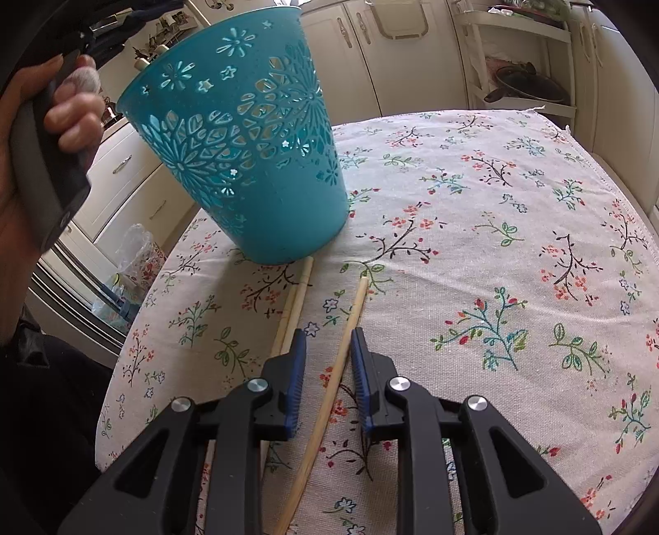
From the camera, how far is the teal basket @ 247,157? 11.5 centimetres
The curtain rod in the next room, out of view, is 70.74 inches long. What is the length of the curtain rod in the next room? The curtain rod is 70.74 inches long.
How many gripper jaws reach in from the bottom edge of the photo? Two gripper jaws reach in from the bottom edge.
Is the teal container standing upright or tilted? It is tilted.
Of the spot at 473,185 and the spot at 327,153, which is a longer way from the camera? the spot at 473,185
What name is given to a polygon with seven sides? A heptagon
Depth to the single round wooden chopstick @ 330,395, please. 11.4 centimetres
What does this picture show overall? A gripper is over thin wooden sticks on a floral tablecloth in a kitchen, while a teal basket with cut-out flower patterns is held at a tilt nearby.
